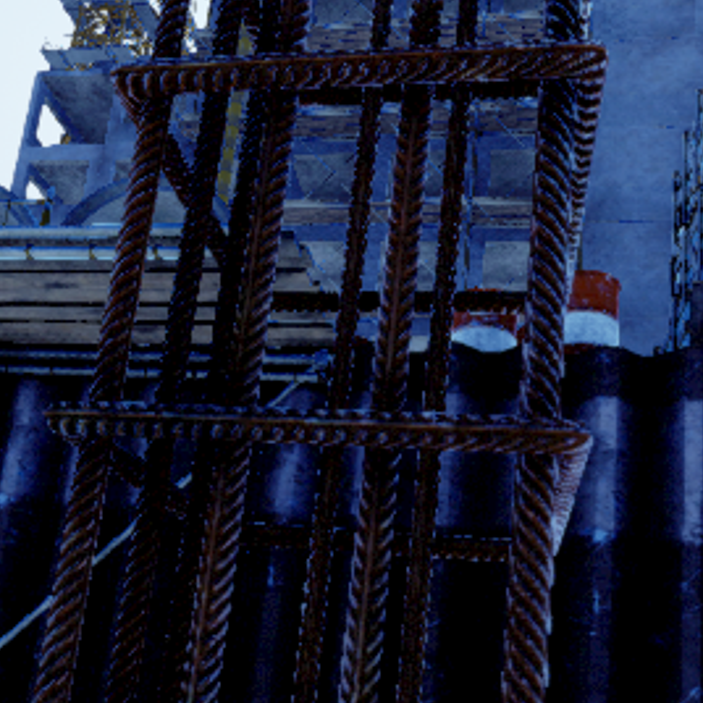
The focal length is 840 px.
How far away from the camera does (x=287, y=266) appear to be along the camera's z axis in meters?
4.70

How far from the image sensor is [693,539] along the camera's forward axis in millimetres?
4844

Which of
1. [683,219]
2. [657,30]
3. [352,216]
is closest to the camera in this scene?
[352,216]

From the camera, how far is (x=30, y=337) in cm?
588

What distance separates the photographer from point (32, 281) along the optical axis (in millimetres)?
5143

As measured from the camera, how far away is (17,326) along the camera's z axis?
5.69m

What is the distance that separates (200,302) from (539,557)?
15.3ft

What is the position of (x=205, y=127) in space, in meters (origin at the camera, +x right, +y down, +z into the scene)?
(-0.19, -0.28, 1.18)

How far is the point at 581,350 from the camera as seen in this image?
6.19m

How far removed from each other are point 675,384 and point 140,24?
195 ft

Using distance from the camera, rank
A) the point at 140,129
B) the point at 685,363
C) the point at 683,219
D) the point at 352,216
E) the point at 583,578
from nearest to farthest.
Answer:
the point at 140,129 → the point at 352,216 → the point at 583,578 → the point at 685,363 → the point at 683,219

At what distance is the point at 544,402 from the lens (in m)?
0.78

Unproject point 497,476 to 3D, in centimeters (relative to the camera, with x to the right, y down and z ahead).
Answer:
(93, 82, 531)

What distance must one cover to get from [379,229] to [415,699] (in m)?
33.9

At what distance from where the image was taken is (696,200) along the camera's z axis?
7.18 m

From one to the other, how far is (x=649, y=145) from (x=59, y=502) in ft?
107

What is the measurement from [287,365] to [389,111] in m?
30.2

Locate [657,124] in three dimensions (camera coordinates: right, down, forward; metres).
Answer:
(11.60, -8.16, 34.52)

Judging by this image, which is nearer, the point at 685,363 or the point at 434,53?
the point at 434,53

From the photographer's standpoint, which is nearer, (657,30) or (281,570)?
(281,570)

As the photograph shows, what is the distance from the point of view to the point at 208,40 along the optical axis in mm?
38459

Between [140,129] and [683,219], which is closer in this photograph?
[140,129]

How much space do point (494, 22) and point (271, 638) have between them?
34.6 meters
